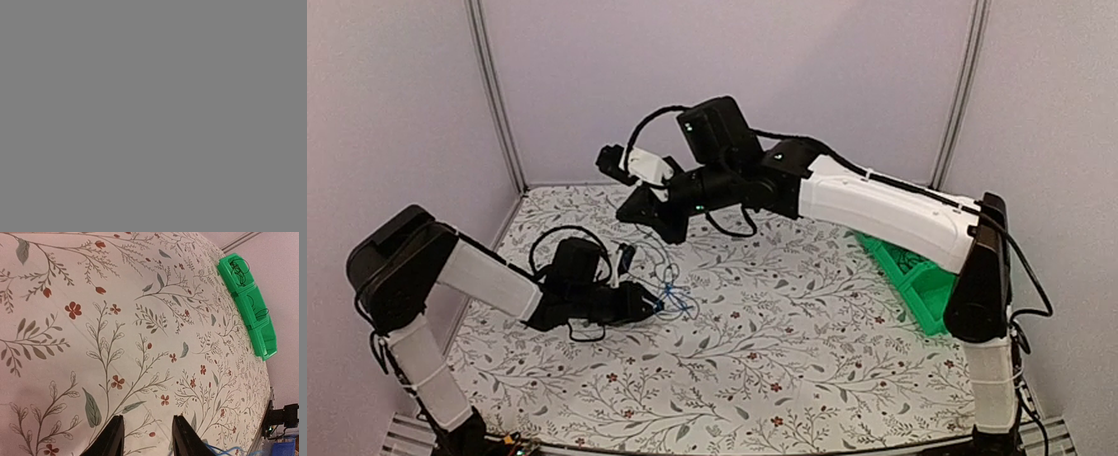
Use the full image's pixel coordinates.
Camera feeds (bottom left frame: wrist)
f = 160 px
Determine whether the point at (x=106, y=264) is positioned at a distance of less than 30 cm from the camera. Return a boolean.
True

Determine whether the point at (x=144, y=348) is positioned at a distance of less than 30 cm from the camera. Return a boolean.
True

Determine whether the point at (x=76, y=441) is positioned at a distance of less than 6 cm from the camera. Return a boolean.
False

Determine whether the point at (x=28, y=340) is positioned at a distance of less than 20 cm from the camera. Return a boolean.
True

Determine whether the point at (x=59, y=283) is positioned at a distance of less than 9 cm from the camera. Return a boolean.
False

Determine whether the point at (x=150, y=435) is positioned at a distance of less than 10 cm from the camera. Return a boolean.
False

